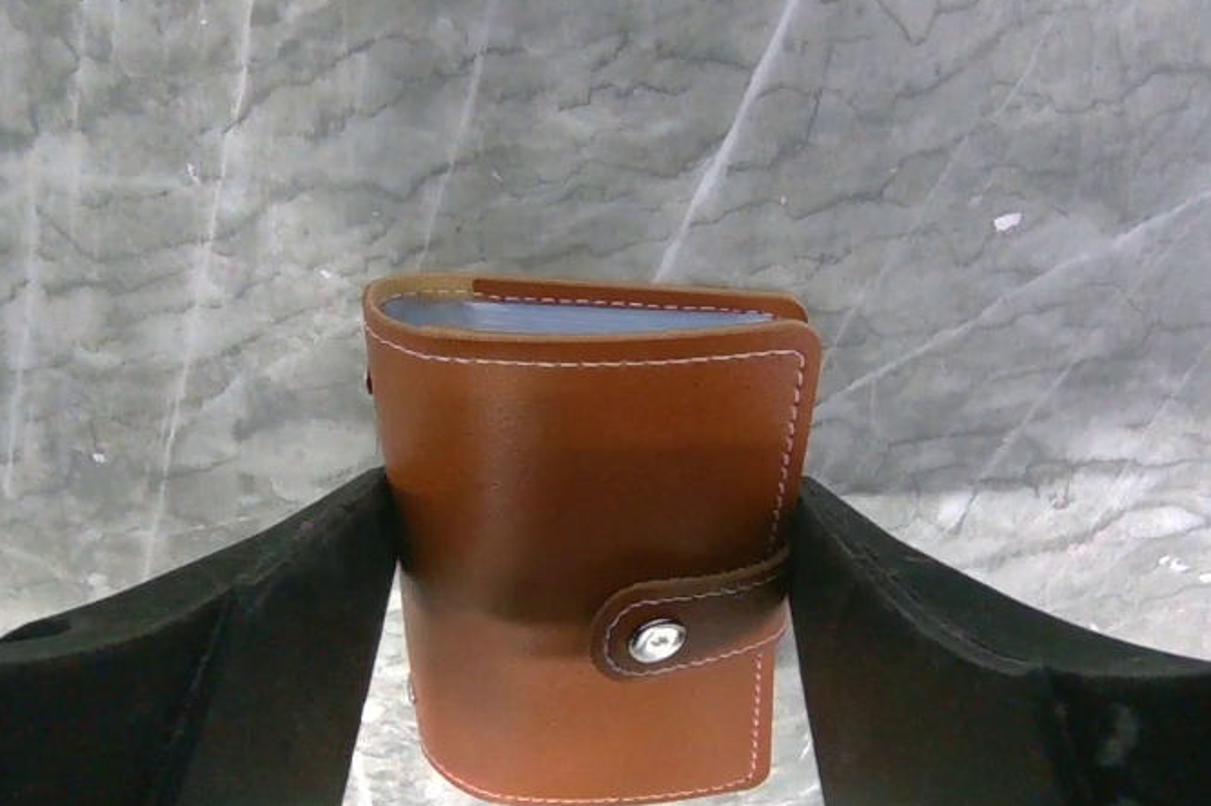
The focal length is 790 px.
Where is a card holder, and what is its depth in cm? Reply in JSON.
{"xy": [596, 403], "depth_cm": 11.8}
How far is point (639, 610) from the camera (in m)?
0.131
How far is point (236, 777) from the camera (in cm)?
8.5
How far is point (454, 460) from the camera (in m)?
0.124
